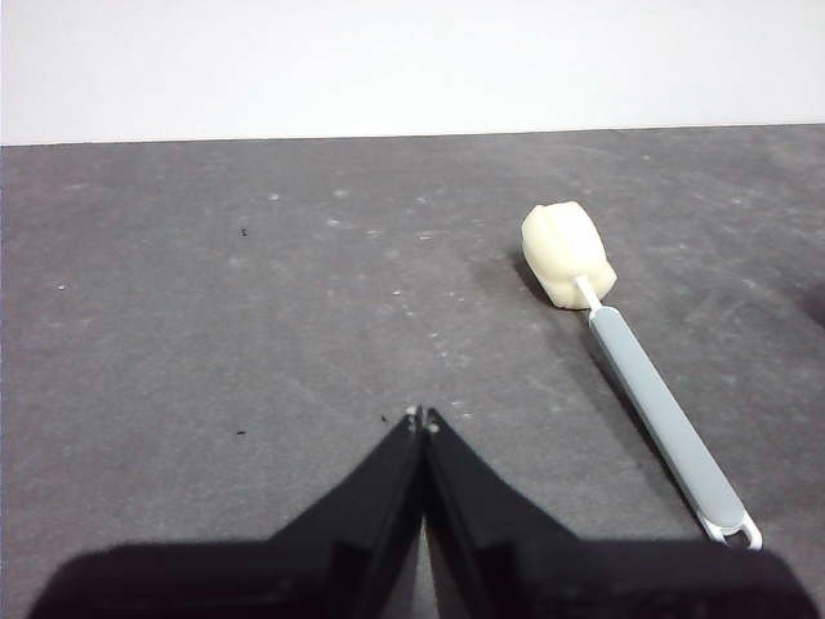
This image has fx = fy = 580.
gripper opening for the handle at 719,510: 0.019 m
